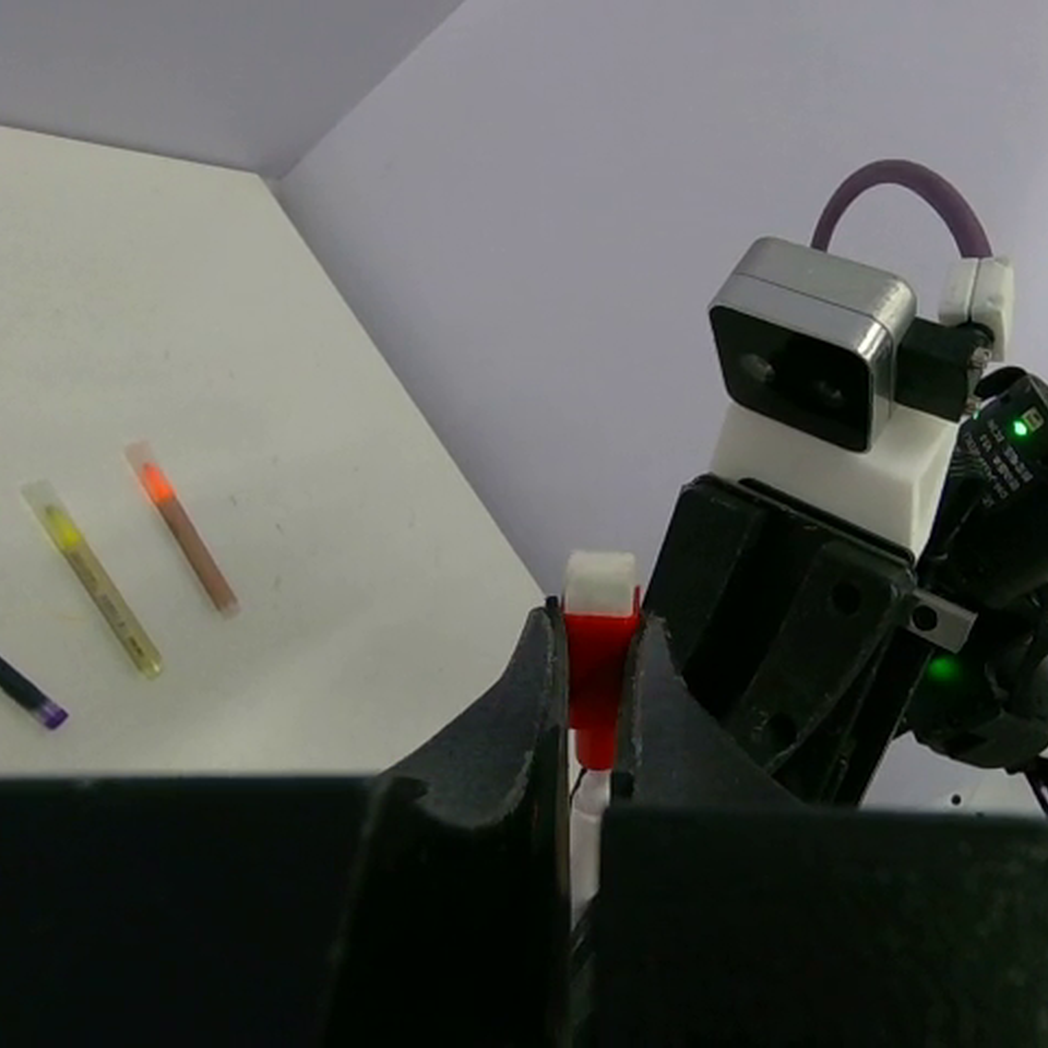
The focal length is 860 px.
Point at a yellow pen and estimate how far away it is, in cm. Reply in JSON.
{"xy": [60, 525], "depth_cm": 45.1}
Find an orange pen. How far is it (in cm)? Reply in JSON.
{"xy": [160, 492], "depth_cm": 51.9}
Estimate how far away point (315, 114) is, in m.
0.790
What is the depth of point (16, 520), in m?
0.437
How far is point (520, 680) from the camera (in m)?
0.108
